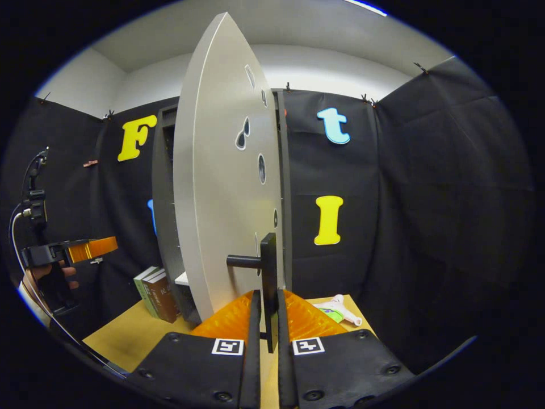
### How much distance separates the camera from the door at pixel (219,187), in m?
~0.117 meters

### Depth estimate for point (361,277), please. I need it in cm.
~98.8 centimeters

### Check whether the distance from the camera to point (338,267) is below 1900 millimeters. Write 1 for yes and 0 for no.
1

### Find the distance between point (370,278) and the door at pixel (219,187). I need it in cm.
~118.9 centimeters

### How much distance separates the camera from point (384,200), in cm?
~92.6 centimeters

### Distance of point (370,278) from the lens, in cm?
~94.2 centimeters

